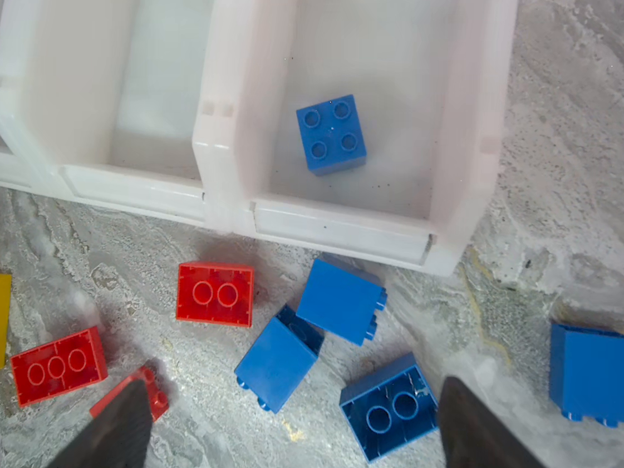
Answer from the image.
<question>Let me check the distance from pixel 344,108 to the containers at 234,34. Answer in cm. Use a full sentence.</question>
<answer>Measured in 3D, the distance from pixel 344,108 to the containers at 234,34 is 6.6 cm.</answer>
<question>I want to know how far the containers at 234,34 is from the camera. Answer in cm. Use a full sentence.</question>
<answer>In camera coordinates, the containers at 234,34 have a depth of 16.1 cm.</answer>
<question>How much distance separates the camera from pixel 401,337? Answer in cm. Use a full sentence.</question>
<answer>The photo places pixel 401,337 at a depth of 23.7 cm.</answer>
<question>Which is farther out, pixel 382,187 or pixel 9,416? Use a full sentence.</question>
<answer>Of pixel 382,187 and pixel 9,416, the one farther from the camera is pixel 9,416.</answer>
